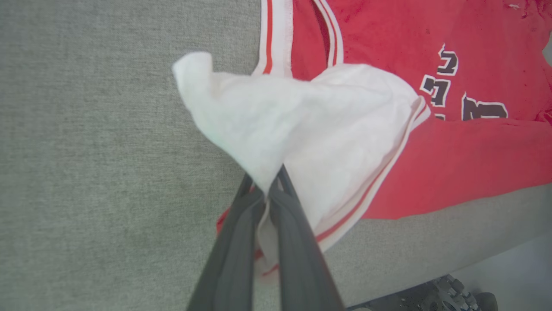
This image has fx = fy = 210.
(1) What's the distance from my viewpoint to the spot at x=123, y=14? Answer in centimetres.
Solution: 12.8 cm
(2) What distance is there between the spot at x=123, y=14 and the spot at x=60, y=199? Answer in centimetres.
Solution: 11.5 cm
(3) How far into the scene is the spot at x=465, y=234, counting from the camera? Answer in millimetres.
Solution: 207 mm
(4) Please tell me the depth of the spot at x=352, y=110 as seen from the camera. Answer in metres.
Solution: 0.129 m
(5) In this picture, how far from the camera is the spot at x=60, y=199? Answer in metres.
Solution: 0.111 m
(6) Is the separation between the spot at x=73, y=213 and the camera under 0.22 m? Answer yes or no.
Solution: yes
